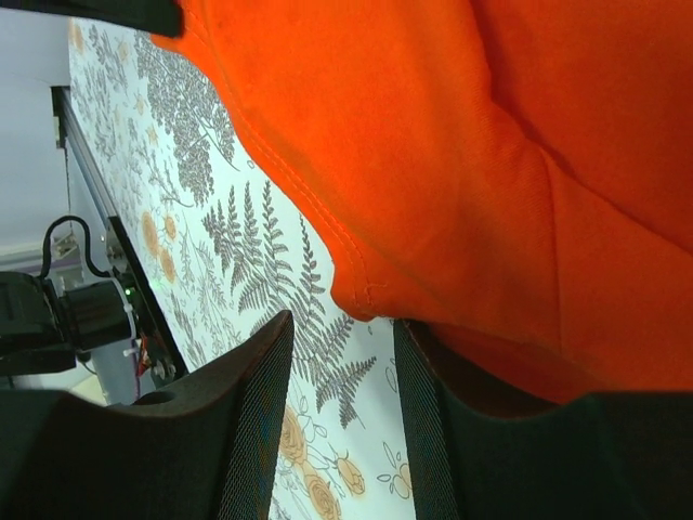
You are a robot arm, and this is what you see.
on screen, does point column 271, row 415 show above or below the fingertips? Below.
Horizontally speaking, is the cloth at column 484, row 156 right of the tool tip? Yes.
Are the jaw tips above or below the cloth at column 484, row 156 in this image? Below.
